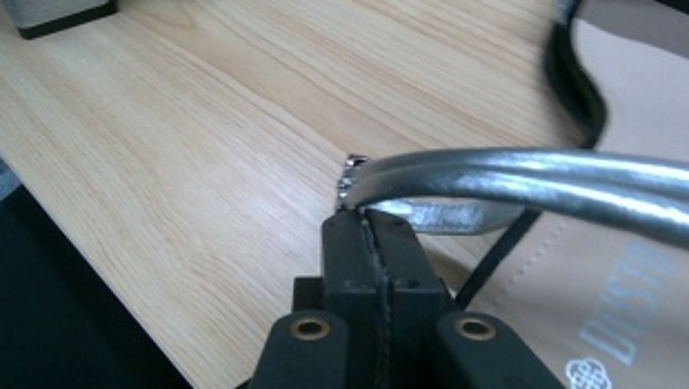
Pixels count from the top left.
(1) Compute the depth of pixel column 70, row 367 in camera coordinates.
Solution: Roughly 0.208 m from the viewpoint.
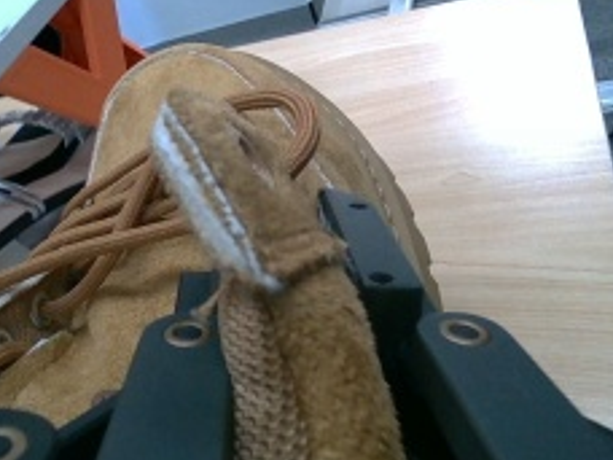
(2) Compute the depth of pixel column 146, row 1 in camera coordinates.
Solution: Roughly 1.865 m from the viewpoint.
